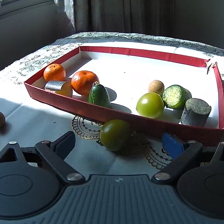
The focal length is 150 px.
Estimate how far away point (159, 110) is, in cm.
17.8
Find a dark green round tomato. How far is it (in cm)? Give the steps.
Pixel: (115, 135)
Endpoints: (105, 147), (123, 120)
Apparent size = √((123 − 105)² + (147 − 120)²) = 32 px
Physical size ≈ 3.4 cm
Distance from the camera = focal length × physical size / apparent size = 150 × 3.4 / 32 = 15.9 cm
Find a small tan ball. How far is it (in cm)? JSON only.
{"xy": [156, 86], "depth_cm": 21.7}
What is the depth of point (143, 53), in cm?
31.1
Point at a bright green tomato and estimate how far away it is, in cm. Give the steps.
Pixel: (150, 105)
Endpoints: (137, 101), (163, 108)
Apparent size = √((163 − 137)² + (108 − 101)²) = 27 px
Physical size ≈ 3.4 cm
Distance from the camera = focal length × physical size / apparent size = 150 × 3.4 / 27 = 18.9 cm
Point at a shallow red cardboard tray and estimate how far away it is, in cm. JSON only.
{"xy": [160, 122], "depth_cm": 14.7}
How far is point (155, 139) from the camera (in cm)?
16.8
